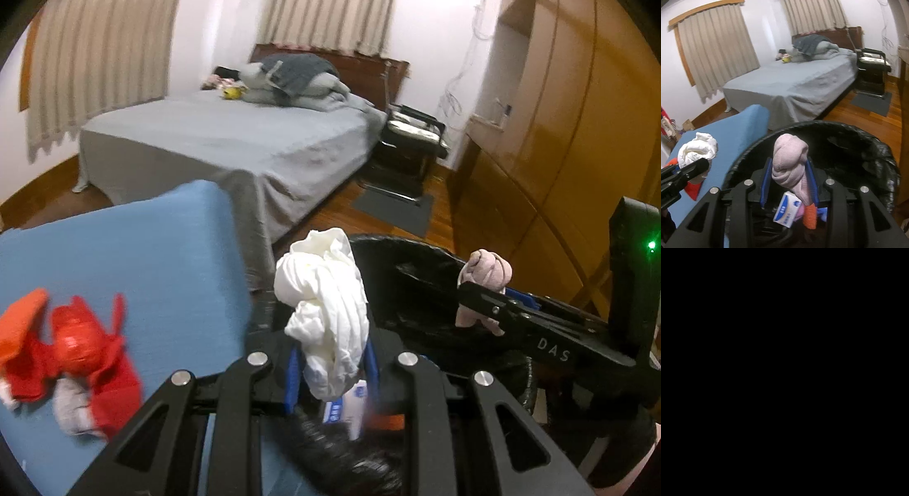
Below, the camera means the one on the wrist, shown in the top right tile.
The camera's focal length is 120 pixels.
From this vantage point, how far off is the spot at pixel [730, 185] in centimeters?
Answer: approx. 20 cm
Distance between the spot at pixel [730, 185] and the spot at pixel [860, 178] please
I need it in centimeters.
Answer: approx. 27 cm
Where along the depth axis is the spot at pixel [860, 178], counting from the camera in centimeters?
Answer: approx. 19 cm
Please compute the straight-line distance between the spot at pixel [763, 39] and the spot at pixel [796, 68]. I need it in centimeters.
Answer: approx. 215 cm
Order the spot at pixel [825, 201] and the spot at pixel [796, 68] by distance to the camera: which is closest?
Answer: the spot at pixel [825, 201]
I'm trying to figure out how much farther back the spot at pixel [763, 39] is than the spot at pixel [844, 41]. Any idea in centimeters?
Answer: approx. 85 cm
